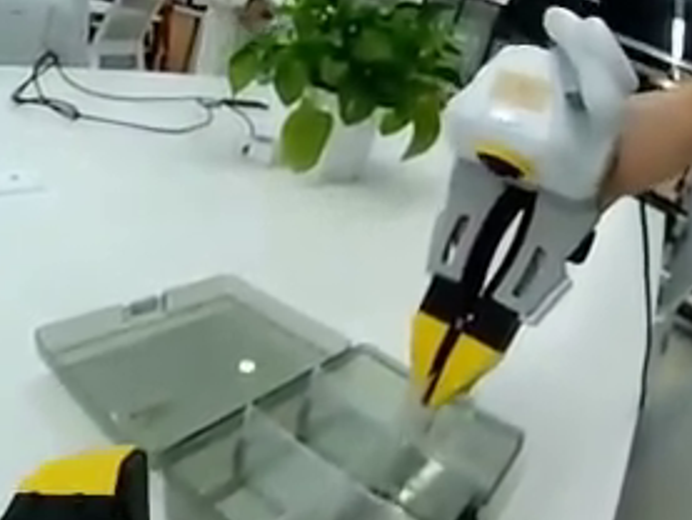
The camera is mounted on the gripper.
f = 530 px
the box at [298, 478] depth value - 9.5 in
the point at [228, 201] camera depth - 23.3 in
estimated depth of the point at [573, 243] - 9.4 in
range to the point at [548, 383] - 16.6 in
